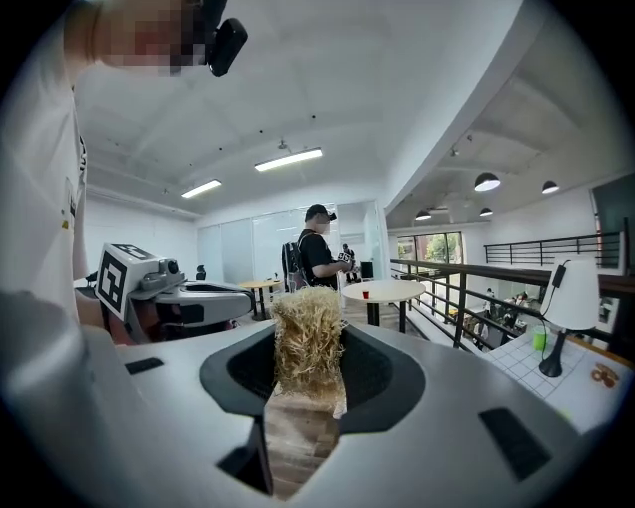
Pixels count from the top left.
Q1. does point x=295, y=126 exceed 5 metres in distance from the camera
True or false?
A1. false

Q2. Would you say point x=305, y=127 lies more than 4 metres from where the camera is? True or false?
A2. false

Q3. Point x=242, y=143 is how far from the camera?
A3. 2.55 metres

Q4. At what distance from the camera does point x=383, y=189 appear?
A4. 3.11 metres

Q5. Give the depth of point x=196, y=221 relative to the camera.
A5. 4.16 metres

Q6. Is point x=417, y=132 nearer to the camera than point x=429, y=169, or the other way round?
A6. point x=417, y=132

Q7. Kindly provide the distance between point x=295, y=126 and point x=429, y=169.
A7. 2.43 metres

